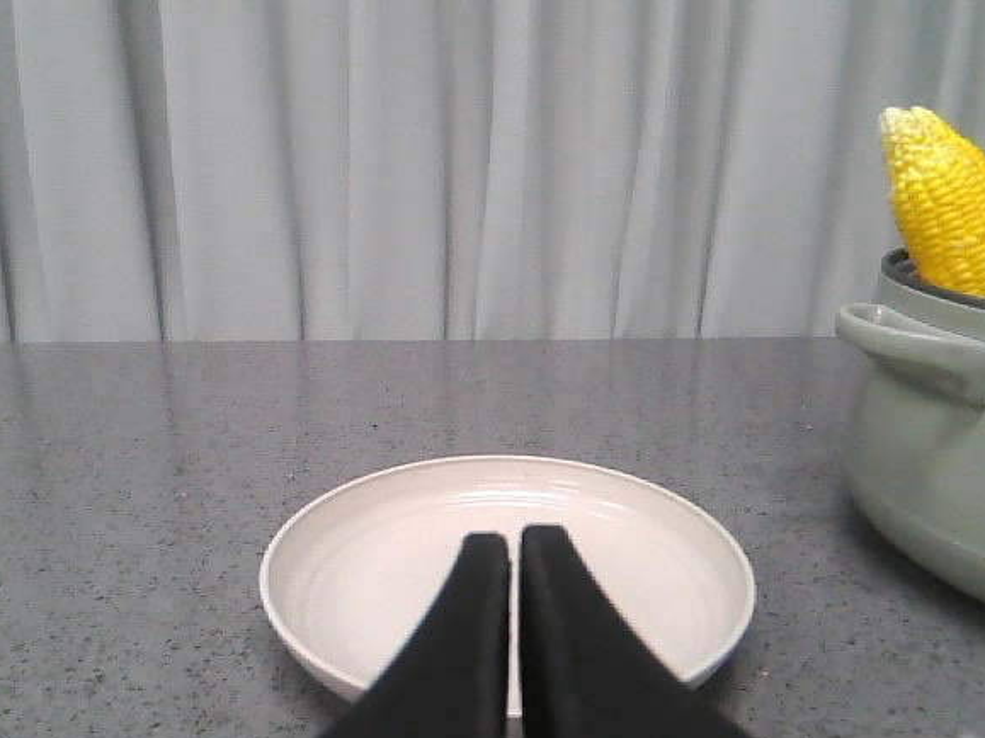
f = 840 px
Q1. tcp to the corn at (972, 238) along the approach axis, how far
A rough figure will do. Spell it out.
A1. twenty-five centimetres

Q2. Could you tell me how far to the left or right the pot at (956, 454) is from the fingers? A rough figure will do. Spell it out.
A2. right: eighteen centimetres

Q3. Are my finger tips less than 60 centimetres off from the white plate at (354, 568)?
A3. yep

